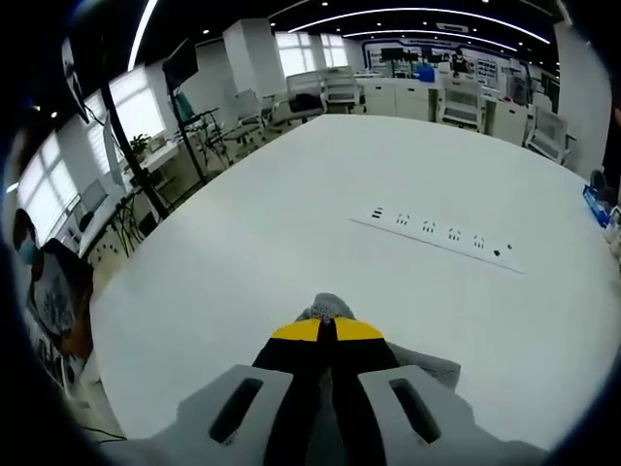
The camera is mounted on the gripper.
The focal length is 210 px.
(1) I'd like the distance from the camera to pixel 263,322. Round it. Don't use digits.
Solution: twenty-two centimetres
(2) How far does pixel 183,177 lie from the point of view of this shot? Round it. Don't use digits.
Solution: two hundred forty-nine centimetres
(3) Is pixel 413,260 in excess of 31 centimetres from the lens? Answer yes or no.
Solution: no
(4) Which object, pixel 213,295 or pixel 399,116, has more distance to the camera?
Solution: pixel 399,116
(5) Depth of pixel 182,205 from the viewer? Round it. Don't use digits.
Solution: forty-eight centimetres
